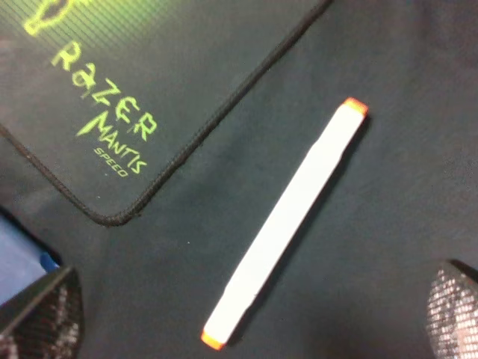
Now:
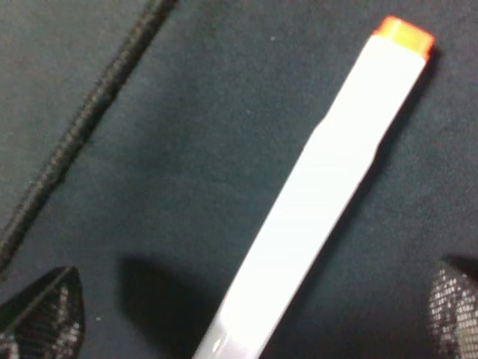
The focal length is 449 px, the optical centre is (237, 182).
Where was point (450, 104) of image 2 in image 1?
[377, 141]
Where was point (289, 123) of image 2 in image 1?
[300, 144]
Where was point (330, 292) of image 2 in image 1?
[315, 234]
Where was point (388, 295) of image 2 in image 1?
[345, 238]
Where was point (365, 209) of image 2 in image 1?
[335, 189]
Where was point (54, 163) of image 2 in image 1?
[181, 154]
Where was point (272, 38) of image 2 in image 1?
[295, 104]
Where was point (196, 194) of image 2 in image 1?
[250, 176]
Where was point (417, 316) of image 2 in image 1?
[360, 251]
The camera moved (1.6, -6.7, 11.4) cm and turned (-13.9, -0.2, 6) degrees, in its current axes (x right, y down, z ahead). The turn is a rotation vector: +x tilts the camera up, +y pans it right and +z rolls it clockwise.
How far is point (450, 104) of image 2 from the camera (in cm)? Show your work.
Match in image 1: (377, 141)
Lens distortion: small
Without the rotation = (377, 141) rotated by (13.9, 0.2, -6) degrees = (376, 11)
Parallax in y = 11 - 104 = -93 px
Pixels from centre = 11 - 182 = -171 px
Depth = (focal length × move down - pixels from centre × move ahead) / parallax = (449 × (-6.7) - (-171) × 11.4) / (-93) = (-3008.3 - (-1949.4)) / (-93) = -1058.9 / (-93) = 11.4 cm
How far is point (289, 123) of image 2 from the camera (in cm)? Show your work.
Match in image 1: (300, 144)
Lens distortion: small
Without the rotation = (300, 144) rotated by (13.9, 0.2, -6) degrees = (295, 23)
Parallax in y = 23 - 123 = -100 px
Pixels from centre = 23 - 182 = -159 px
Depth = (focal length × move down - pixels from centre × move ahead) / parallax = (449 × (-6.7) - (-159) × 11.4) / (-100) = (-3008.3 - (-1812.6)) / (-100) = -1195.7 / (-100) = 12.0 cm
